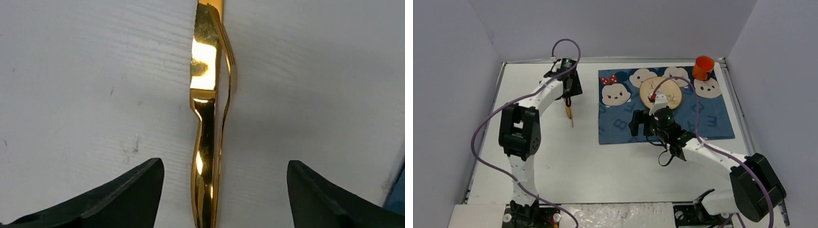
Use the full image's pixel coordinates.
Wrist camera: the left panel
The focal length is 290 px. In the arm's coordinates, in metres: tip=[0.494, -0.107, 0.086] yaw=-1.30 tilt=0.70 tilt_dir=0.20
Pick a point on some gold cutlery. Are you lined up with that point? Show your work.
Gold cutlery: pixel (205, 112)
Where the gripper would land if it went straight down: (223, 140)
Gap right in the image ≈ -0.012 m
Gap up in the image ≈ 0.020 m
Image right, in the arm's axes = (cos(yaw), sin(yaw)) = (cos(-1.30), sin(-1.30)) = (0.267, -0.964)
Image up, in the arm's axes = (-sin(yaw), cos(yaw)) = (0.964, 0.267)
Move = gap right × image right + gap up × image up = -0.012 × (0.267, -0.964) + 0.020 × (0.964, 0.267) = (0.016, 0.017) m
Target = tip + move = (0.494, -0.107) + (0.016, 0.017) = (0.510, -0.090) m
Length of the move = √(0.016² + 0.017²) = 0.023 m
Lined up (within 0.02 m)? 0.023 ≥ 0.02, so no
